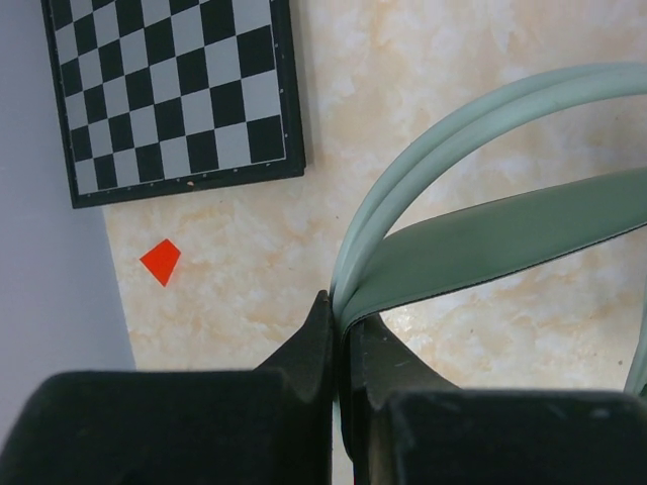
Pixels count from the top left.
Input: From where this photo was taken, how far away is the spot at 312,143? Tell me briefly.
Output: Roughly 0.366 meters from the viewpoint.
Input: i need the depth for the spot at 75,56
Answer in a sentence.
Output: Its depth is about 0.475 meters.
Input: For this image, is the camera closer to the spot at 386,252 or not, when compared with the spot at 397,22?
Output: yes
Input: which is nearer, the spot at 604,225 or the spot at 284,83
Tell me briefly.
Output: Looks like the spot at 604,225.
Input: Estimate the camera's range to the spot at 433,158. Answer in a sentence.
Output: I'd say 0.112 meters.
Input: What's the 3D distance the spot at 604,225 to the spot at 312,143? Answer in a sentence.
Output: I'd say 0.280 meters.
